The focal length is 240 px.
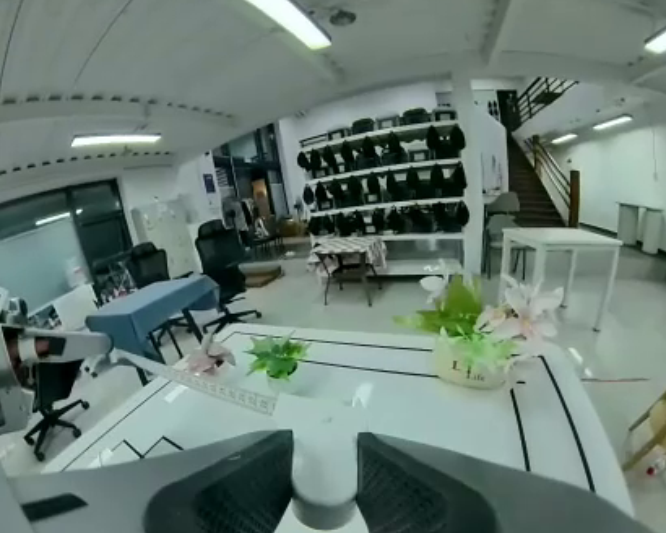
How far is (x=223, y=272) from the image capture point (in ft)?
7.595

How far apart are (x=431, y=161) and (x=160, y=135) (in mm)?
3547

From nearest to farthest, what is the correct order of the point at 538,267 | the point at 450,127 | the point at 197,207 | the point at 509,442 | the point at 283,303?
the point at 509,442 < the point at 538,267 < the point at 450,127 < the point at 283,303 < the point at 197,207

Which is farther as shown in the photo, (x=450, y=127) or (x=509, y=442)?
(x=450, y=127)

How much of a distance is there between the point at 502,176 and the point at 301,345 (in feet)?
18.080

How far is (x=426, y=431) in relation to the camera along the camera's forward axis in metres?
0.259

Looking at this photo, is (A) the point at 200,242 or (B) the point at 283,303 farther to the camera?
(B) the point at 283,303

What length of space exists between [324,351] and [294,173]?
6979 millimetres

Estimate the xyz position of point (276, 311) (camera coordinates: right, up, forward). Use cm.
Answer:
(-68.7, -53.5, 290.8)

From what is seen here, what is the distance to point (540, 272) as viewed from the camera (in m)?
1.464

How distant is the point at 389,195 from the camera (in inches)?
118.57

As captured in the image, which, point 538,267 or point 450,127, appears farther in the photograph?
point 450,127

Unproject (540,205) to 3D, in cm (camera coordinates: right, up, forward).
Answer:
(443.2, 148.6, 445.4)

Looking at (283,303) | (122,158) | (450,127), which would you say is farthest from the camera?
(122,158)

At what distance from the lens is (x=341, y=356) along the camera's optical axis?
0.452 m

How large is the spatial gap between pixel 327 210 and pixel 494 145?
3.703 meters

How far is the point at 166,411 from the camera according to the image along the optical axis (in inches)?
13.47

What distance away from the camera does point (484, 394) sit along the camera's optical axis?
0.298 m

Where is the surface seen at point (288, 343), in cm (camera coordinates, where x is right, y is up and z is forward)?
(-7.3, -12.4, 37.8)

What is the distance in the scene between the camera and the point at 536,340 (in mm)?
210

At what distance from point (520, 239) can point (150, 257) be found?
12.681 ft

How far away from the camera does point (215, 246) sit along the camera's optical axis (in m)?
2.502

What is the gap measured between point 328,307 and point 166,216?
12.177 ft
